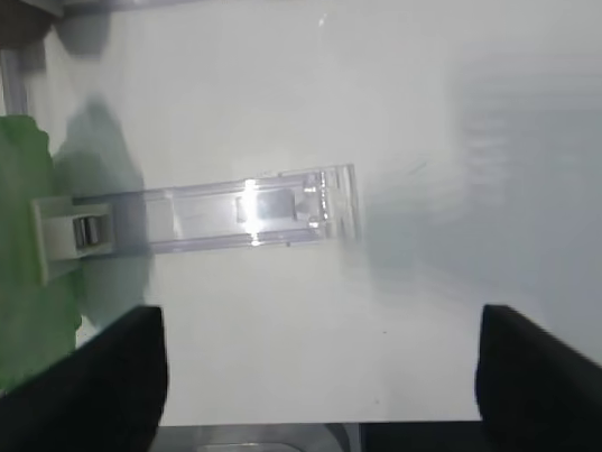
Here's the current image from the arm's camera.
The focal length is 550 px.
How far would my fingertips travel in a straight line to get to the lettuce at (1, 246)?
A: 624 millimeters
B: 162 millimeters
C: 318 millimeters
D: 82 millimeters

B

